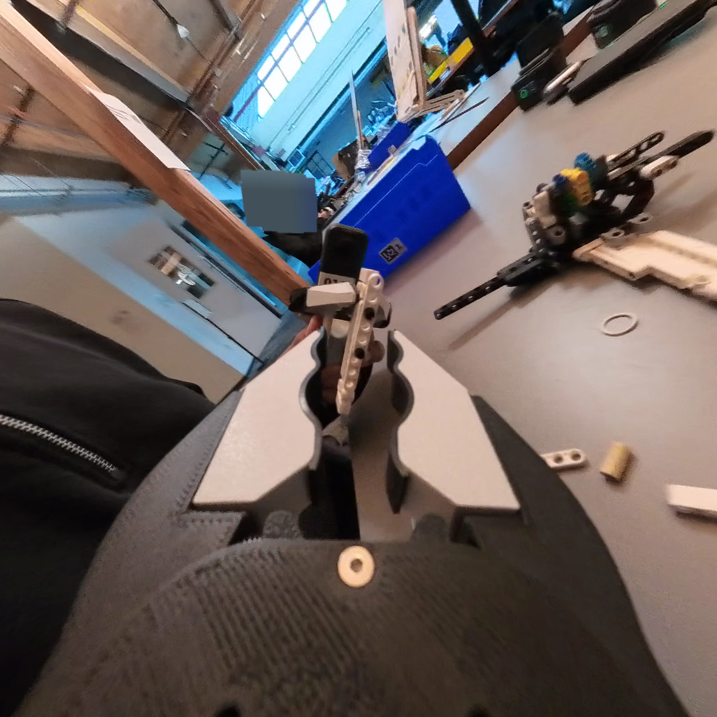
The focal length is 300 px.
From the look of it, the surface at (507, 394) is 207 millimeters from the camera.
Along the camera's viewing axis, the surface at (629, 488) is 132 millimeters out.
Looking through the camera, the surface at (273, 352) is about 4250 millimeters away.
A straight line from the surface at (113, 380) to the surface at (273, 352) would be 4118 millimeters long.
Of the surface at (549, 502) and the surface at (243, 357), the more distant from the viewpoint is the surface at (243, 357).
Seen from the camera, the surface at (614, 382) lies at a depth of 164 millimeters.
Taking depth into account, the surface at (243, 357) and the surface at (614, 382) are 4572 millimeters apart.
Along the camera's viewing axis, the surface at (113, 380) is 255 millimeters out.
